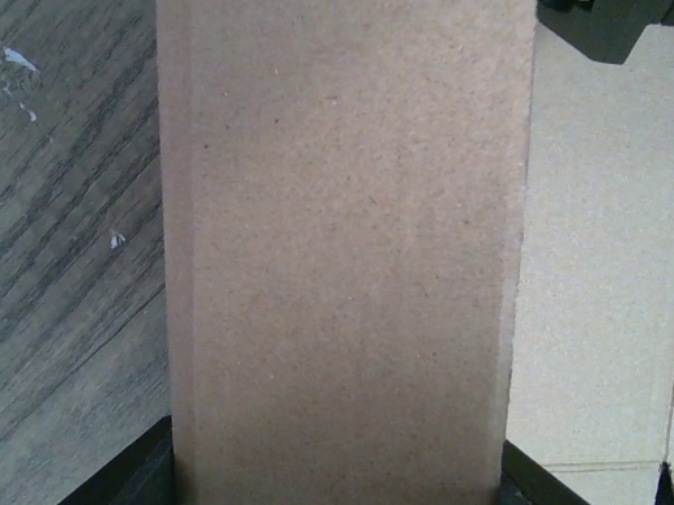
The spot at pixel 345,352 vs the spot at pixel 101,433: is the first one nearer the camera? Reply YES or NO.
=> YES.
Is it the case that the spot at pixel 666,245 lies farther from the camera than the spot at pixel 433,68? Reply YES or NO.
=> YES.
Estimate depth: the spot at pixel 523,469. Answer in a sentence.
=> In this image, the depth of the spot at pixel 523,469 is roughly 6.8 centimeters.
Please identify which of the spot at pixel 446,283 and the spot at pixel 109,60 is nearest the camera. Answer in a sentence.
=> The nearer to the camera, of the spot at pixel 446,283 and the spot at pixel 109,60, is the spot at pixel 446,283.
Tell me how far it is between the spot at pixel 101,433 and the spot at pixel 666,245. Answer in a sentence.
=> The Euclidean distance from the spot at pixel 101,433 to the spot at pixel 666,245 measures 20.7 centimeters.
